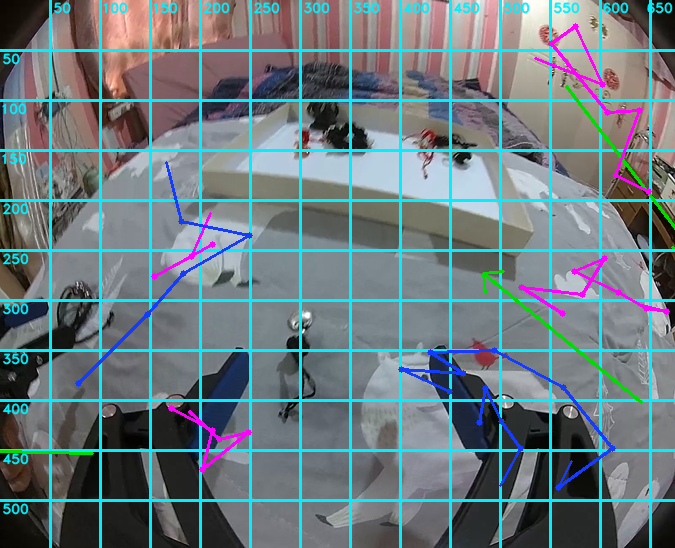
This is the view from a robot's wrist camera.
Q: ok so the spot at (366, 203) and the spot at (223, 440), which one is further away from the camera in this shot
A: the spot at (366, 203)
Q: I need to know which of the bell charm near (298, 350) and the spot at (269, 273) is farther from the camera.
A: the spot at (269, 273)
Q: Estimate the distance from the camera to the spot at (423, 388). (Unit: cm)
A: around 14.1 cm
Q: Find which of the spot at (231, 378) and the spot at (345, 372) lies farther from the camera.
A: the spot at (345, 372)
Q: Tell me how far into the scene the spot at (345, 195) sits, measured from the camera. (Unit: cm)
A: around 21.0 cm
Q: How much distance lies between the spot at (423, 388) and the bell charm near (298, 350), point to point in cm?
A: around 7.9 cm
